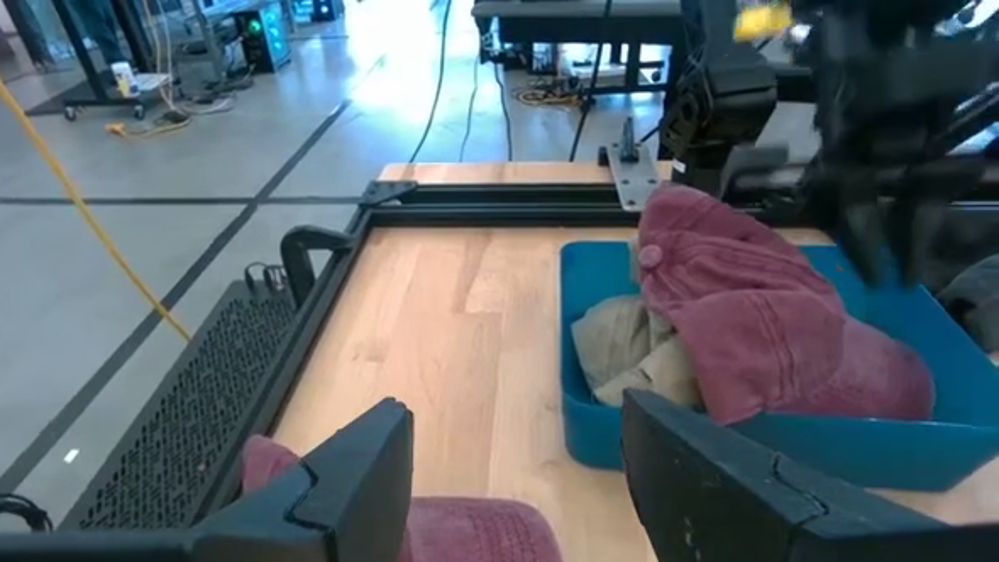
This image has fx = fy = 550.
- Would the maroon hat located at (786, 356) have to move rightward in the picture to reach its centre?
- No.
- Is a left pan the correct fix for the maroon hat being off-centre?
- No.
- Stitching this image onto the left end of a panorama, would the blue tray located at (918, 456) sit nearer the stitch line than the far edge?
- Yes.
